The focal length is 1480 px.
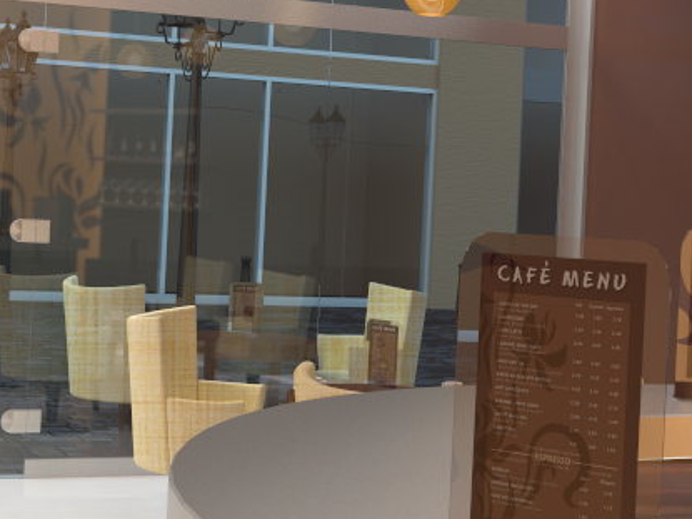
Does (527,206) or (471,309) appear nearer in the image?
(471,309)

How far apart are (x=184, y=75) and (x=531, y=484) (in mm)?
6480

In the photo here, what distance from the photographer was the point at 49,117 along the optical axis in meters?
7.68

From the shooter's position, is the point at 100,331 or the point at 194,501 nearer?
the point at 194,501

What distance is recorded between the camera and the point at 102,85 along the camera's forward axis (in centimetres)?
779

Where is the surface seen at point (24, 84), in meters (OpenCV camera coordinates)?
(-1.68, -0.92, 7.62)

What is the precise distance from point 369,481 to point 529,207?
665cm

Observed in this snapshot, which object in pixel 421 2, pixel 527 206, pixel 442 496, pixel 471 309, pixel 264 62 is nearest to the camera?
pixel 471 309

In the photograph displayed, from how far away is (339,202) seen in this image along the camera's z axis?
8392mm

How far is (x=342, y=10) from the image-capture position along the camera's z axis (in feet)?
27.3

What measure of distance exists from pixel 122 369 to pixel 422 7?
8.18 feet

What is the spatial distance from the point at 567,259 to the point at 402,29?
6.93m

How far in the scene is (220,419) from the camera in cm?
618

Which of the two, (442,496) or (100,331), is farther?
(100,331)

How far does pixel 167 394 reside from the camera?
6.23 meters

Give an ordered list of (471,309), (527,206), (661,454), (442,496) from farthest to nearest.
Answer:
(527,206) → (442,496) → (471,309) → (661,454)

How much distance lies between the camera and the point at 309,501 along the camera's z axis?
86.1 inches

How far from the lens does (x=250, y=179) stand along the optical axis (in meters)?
8.17

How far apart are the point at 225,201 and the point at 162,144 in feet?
1.57

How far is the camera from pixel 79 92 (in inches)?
305

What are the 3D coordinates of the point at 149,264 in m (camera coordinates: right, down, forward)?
(-1.06, 0.03, 7.95)

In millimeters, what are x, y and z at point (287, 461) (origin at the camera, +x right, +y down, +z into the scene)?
(-99, 338, 2502)

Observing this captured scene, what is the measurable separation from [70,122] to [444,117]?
2.22 meters
